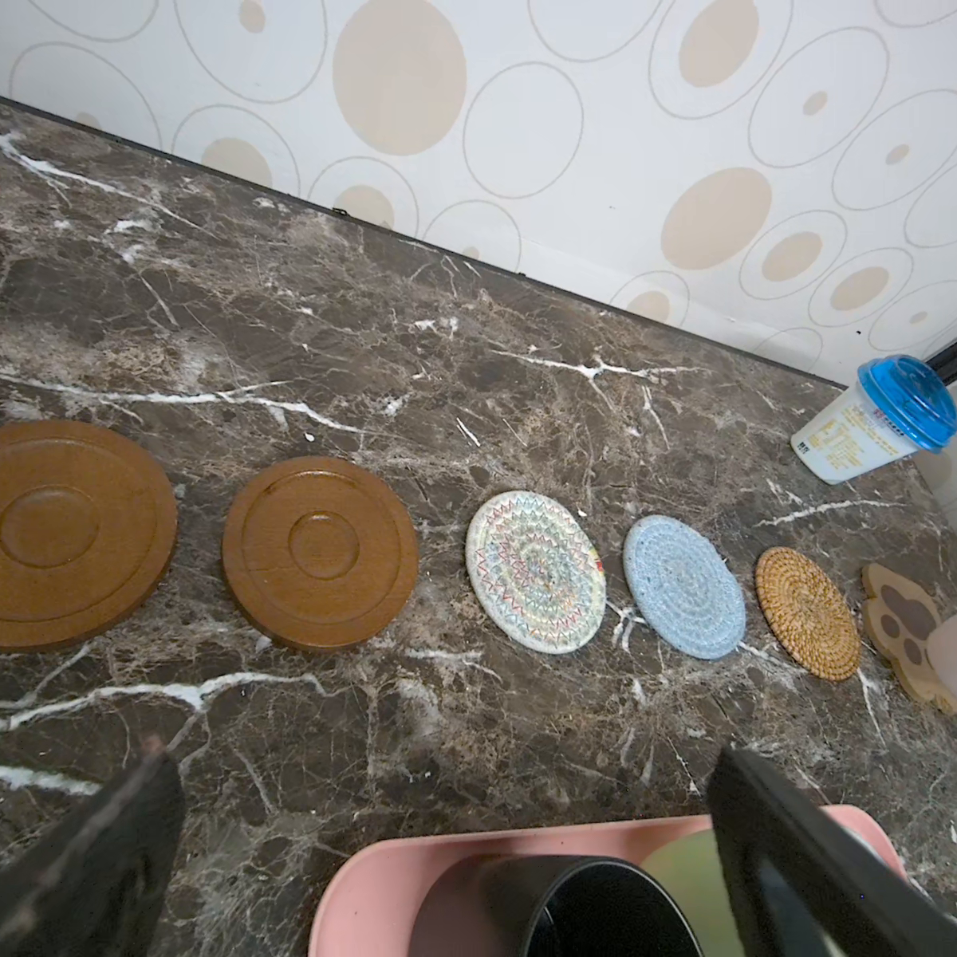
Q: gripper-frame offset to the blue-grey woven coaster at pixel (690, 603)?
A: right: 18.0 cm, then down: 16.8 cm, then forward: 25.2 cm
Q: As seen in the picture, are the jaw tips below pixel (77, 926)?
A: no
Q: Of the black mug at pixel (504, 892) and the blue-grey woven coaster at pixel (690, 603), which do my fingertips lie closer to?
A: the black mug
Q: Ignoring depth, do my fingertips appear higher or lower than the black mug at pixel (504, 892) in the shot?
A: higher
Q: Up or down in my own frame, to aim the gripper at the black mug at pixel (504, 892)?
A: down
